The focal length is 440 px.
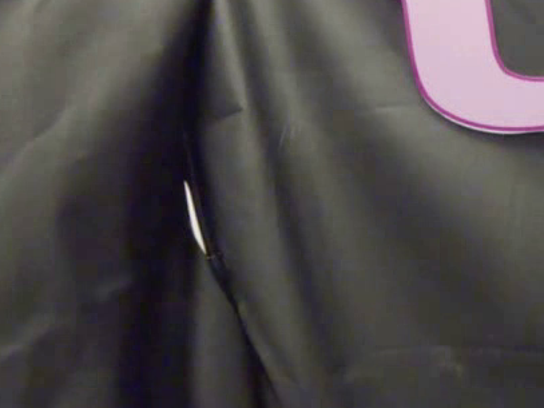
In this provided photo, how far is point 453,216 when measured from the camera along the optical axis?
0.423m

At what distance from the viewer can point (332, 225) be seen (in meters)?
0.481

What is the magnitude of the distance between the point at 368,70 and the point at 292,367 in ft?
1.334

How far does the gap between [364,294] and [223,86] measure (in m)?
0.332

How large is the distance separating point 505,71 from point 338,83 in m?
0.179

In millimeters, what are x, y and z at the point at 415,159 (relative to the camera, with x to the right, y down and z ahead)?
(145, -55, 440)

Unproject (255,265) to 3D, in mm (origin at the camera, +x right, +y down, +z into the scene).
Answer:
(-20, 80, 517)

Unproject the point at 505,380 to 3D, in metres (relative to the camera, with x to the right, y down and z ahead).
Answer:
(0.255, 0.230, 0.404)

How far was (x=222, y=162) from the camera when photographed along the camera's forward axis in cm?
52.6

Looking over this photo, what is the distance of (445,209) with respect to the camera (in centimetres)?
42.6

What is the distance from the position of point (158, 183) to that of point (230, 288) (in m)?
0.168

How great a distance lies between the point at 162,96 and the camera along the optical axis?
497 mm

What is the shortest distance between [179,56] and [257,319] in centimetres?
37.6

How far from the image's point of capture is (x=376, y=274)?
1.520 feet

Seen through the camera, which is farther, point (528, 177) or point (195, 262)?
point (195, 262)

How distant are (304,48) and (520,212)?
1.073 ft

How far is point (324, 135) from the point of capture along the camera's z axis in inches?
18.97

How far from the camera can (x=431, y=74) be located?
1.412 ft

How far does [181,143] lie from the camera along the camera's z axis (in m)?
0.530
